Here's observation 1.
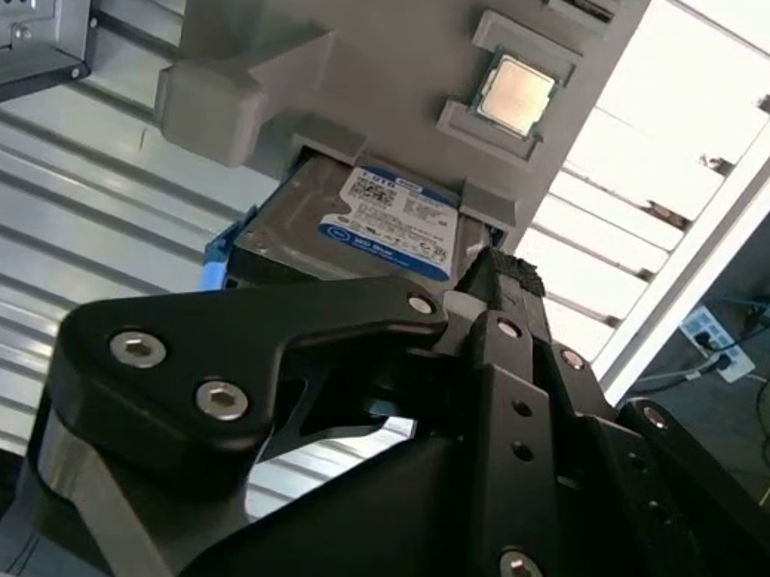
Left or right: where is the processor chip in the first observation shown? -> Right.
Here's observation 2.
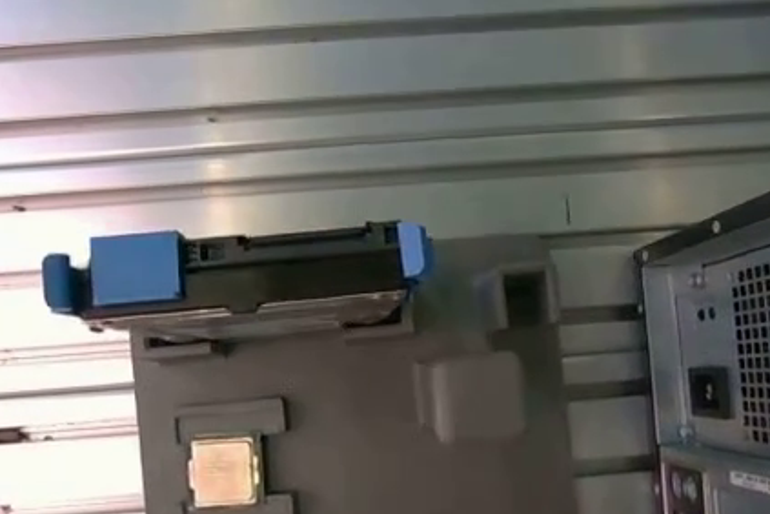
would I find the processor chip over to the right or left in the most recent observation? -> Left.
